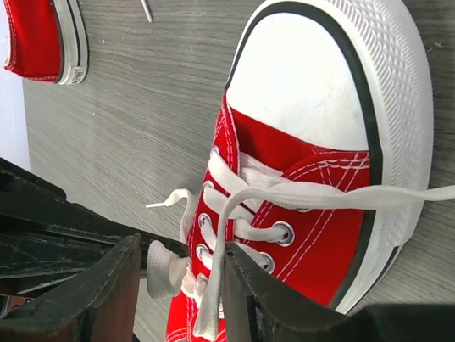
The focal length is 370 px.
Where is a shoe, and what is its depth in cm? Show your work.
Pixel: (47, 58)
Endpoints: (10, 42), (86, 42)
Size in the image = 86 - 10 = 76 px
Actual size ~ 6.6 cm
Depth = focal length * actual size / size in the image = 370 * 6.6 / 76 = 32.1 cm
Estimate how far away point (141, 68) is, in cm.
28.3
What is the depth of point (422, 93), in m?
0.11
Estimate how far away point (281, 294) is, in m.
0.09
